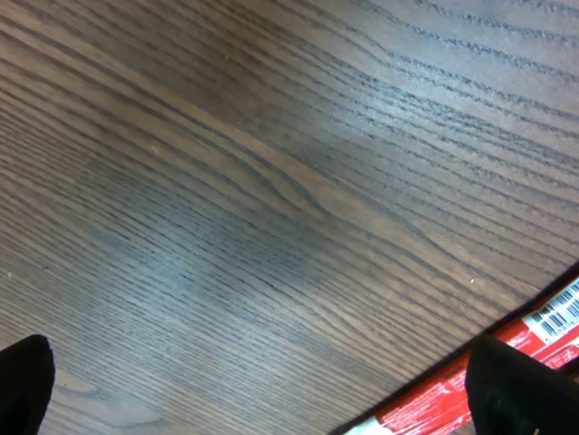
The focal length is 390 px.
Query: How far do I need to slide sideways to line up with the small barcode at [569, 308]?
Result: Approximately 5.3 inches to the right.
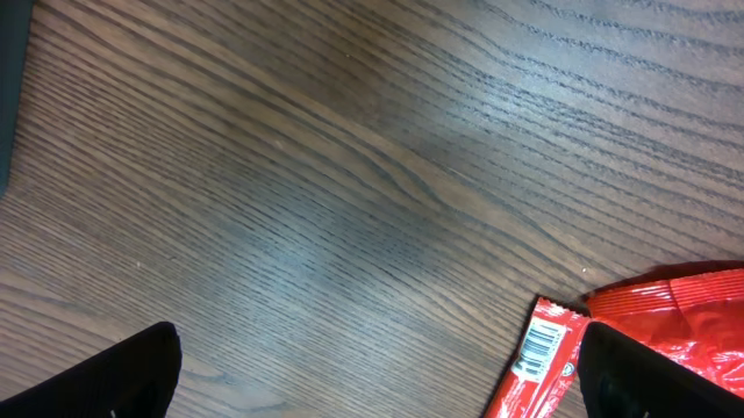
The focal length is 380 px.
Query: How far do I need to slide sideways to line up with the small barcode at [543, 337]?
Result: Approximately 3.3 inches to the right.
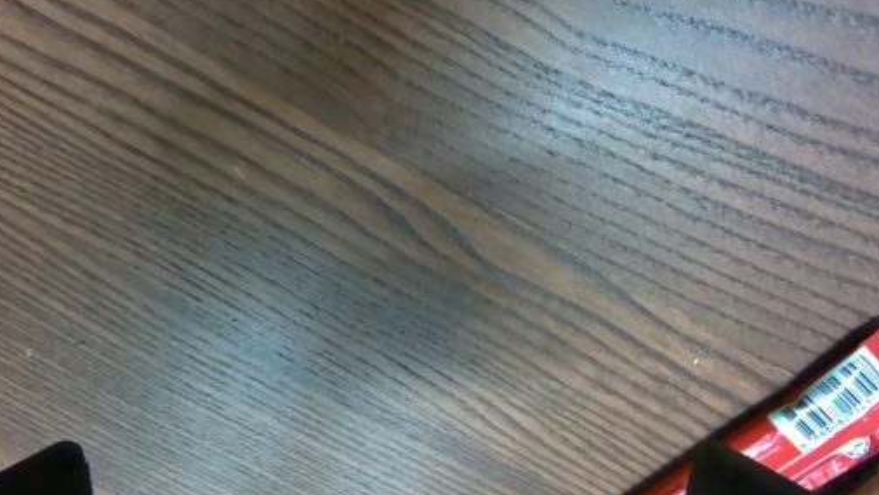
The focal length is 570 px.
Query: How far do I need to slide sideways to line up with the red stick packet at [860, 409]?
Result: Approximately 5.6 inches to the right.
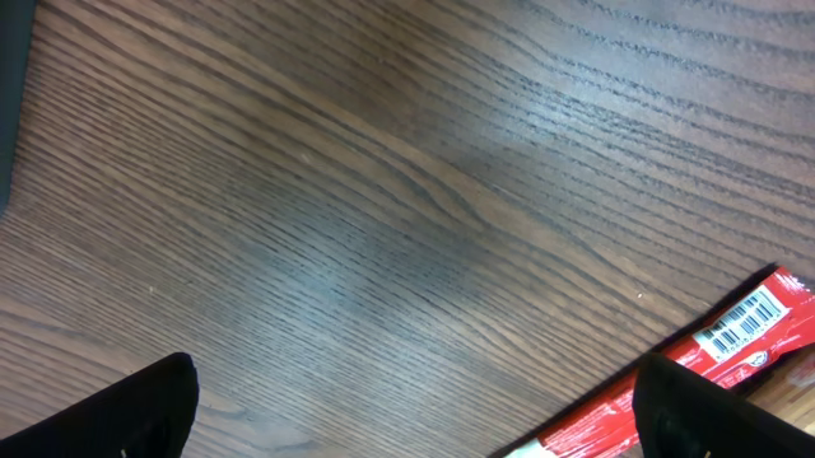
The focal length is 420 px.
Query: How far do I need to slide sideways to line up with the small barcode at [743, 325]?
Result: Approximately 5.3 inches to the right.
